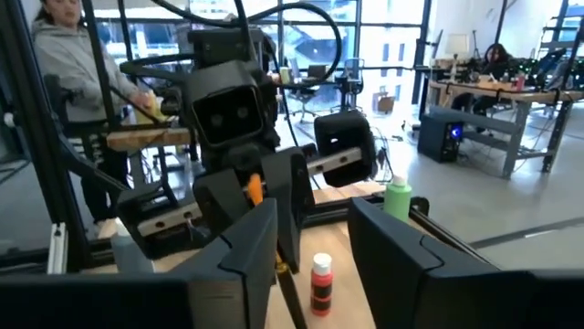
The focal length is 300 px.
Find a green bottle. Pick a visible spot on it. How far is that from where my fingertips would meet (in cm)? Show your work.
Where the fingertips would meet: at (319, 212), depth ≈ 10.9 cm
Green bottle: at (398, 190), depth ≈ 57.8 cm
Ahead = object depth − fingertip depth = 57.8 − 10.9 = 46.9 cm
Right of the fingertips ≈ 20.0 cm
Down from the fingertips ≈ 3.7 cm
Distance = √(ahead² + right² + down²) = √(46.9² + 20.0² + 3.7²) = 51.1 cm
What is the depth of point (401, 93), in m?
5.078
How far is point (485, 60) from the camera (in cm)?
336.3
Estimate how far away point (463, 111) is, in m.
3.320
